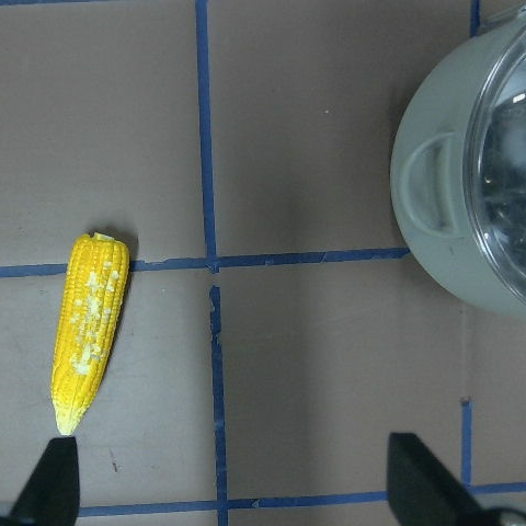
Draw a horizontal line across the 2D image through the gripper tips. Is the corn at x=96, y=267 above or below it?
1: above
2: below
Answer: 1
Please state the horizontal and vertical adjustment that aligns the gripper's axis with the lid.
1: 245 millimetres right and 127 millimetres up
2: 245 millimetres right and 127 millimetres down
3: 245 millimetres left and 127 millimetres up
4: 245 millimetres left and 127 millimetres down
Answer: 1
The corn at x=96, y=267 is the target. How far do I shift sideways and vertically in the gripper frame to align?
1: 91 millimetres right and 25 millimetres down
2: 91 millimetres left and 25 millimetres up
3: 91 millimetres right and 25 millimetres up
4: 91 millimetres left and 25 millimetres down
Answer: 2
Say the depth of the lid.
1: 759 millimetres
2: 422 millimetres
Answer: 2
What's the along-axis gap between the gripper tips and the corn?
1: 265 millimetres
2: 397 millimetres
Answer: 1
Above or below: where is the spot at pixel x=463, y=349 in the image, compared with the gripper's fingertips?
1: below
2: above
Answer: 2
